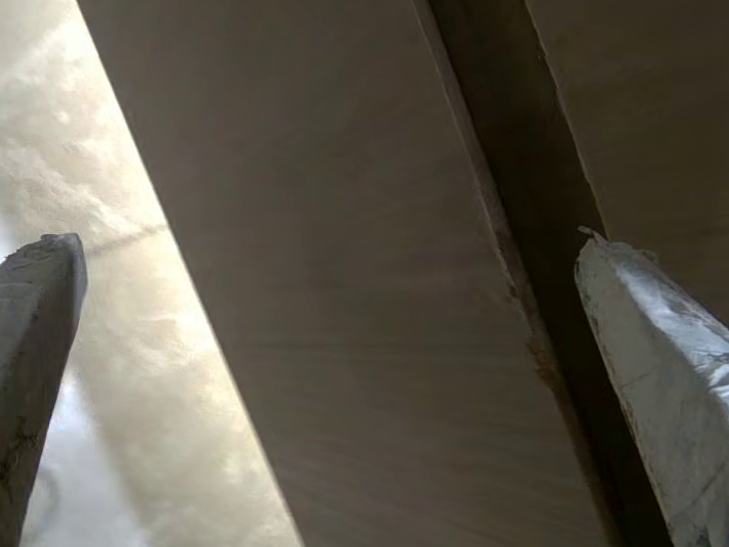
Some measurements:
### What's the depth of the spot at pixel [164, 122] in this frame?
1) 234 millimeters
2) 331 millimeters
2)

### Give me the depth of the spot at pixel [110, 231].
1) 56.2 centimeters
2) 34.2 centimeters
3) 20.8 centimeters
1)

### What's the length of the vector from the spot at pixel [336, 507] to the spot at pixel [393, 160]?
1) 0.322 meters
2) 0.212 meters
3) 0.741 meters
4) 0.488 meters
2)

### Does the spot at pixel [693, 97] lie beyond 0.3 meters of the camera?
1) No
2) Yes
1)

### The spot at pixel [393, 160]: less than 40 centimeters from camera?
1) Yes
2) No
1)

